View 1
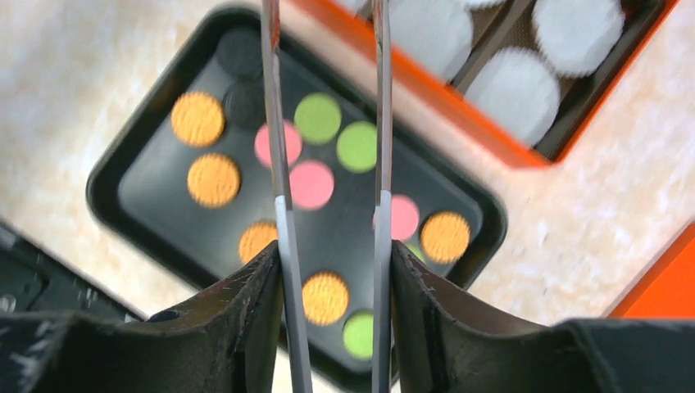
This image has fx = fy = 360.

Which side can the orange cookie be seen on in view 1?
left
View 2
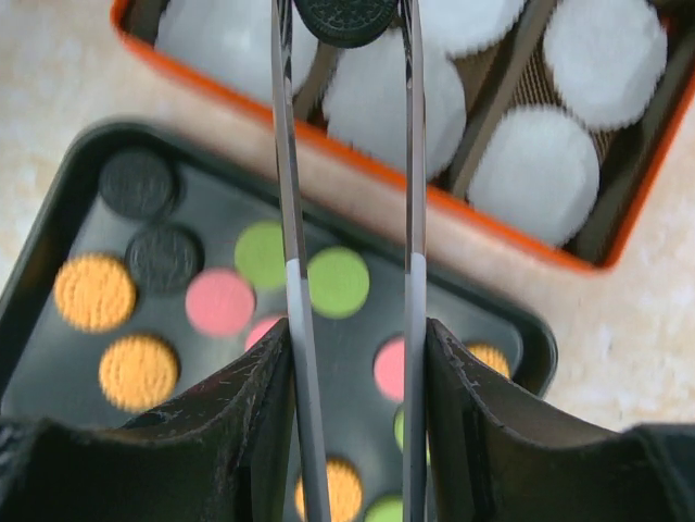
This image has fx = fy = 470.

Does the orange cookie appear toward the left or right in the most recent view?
left
